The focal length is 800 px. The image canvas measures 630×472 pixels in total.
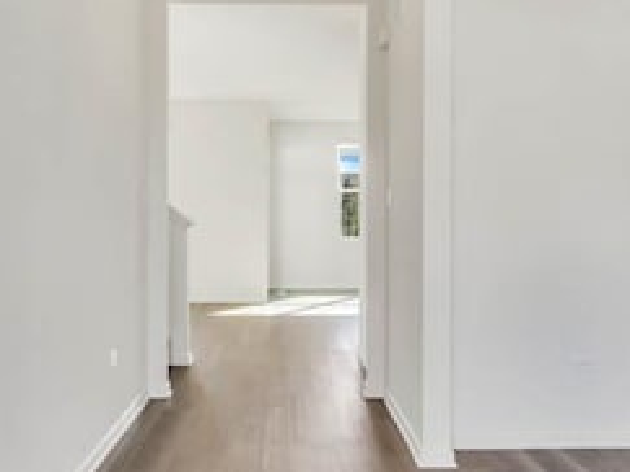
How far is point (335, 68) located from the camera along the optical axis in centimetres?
778

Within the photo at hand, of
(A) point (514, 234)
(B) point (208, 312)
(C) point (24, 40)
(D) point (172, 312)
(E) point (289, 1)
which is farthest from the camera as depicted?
(B) point (208, 312)

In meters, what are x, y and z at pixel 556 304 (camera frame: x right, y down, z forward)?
(1.04, 0.29, 3.46)

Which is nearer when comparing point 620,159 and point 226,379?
point 620,159

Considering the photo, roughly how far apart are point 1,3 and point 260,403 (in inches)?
107

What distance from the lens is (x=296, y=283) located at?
1095 centimetres

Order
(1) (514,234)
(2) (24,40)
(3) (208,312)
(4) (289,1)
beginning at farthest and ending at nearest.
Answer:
(3) (208,312) > (4) (289,1) > (1) (514,234) > (2) (24,40)

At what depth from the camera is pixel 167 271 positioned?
464cm

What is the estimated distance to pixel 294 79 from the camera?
834cm

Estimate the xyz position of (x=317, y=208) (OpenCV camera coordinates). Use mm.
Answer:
(34, -387, 10970)

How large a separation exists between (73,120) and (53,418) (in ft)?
3.45

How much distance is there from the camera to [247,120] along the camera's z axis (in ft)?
32.7

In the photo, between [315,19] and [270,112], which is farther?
[270,112]

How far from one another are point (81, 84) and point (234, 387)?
230 cm

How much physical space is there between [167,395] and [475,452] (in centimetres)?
183

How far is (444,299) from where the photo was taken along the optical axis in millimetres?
3225

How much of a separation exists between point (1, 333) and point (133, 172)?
2038 millimetres

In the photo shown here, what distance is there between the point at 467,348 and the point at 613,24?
1544 millimetres

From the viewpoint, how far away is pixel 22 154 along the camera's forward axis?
2.28m

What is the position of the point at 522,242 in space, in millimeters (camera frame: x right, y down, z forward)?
(897, 24, 3458)

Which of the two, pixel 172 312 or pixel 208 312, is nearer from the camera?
pixel 172 312

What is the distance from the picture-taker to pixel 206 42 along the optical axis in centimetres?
670

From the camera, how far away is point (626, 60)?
3.46 metres
